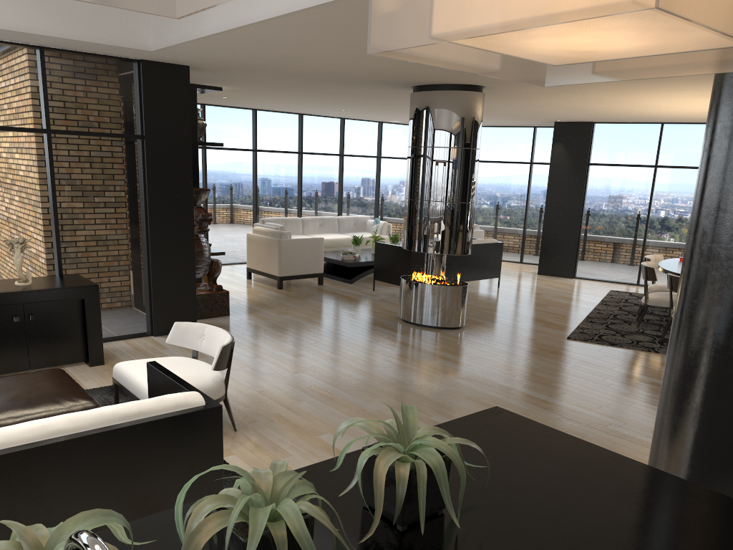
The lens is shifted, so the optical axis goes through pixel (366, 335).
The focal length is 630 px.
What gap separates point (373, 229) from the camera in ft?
41.7

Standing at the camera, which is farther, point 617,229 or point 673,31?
point 617,229

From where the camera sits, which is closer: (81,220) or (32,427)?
(32,427)

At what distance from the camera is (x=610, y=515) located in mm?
1499

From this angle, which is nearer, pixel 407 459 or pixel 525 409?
pixel 407 459

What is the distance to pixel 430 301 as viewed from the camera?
7474 millimetres

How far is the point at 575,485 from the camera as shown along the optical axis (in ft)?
5.37

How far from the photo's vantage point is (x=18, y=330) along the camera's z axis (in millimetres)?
5312

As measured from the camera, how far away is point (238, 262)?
1171cm

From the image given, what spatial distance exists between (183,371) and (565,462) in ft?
10.2

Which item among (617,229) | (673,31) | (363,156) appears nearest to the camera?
(673,31)

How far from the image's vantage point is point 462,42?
3.81 feet

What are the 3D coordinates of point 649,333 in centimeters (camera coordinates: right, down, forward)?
(344, -3, 769)

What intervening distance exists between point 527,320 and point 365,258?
3.39 meters

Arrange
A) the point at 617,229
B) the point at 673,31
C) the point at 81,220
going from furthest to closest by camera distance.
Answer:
the point at 617,229 → the point at 81,220 → the point at 673,31

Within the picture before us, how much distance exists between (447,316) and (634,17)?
21.6 feet

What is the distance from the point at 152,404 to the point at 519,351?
4.70 metres

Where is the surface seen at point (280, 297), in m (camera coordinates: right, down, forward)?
(-1.21, -0.54, 8.93)

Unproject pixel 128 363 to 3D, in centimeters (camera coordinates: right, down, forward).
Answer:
(-167, 19, 442)

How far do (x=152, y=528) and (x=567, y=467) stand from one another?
1.08 m

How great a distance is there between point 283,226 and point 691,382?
30.1 ft

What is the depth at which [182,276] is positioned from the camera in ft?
22.2

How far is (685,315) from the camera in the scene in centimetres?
259
